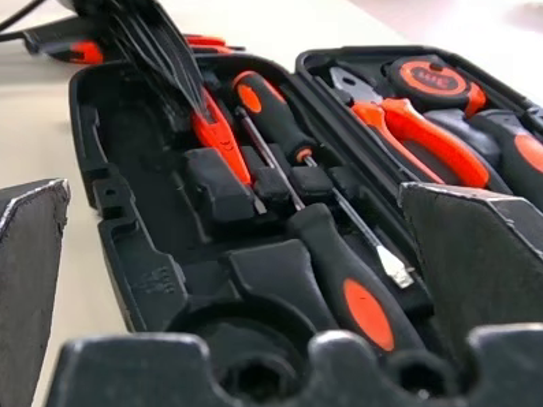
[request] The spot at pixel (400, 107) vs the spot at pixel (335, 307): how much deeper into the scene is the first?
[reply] The spot at pixel (400, 107) is farther by 129 mm.
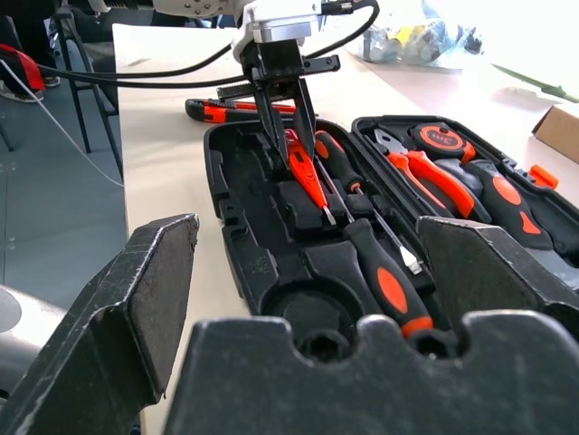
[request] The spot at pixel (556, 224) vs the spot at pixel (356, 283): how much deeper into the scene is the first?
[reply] The spot at pixel (556, 224) is farther by 82 mm.
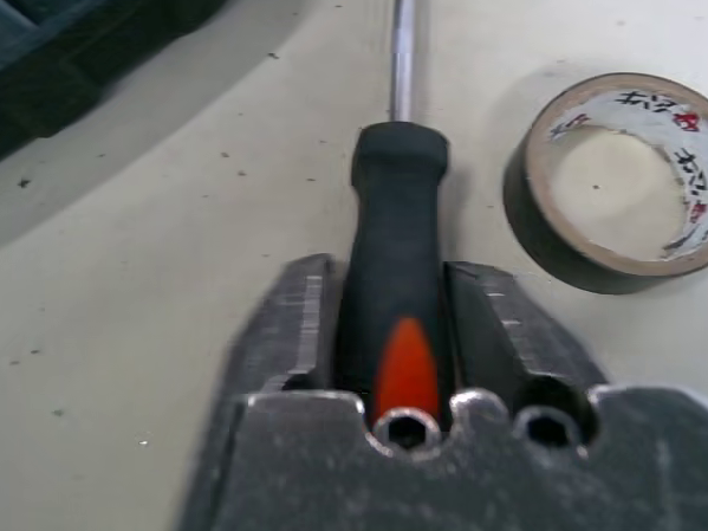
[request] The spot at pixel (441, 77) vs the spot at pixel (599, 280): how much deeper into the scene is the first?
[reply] The spot at pixel (441, 77) is farther by 23 mm.
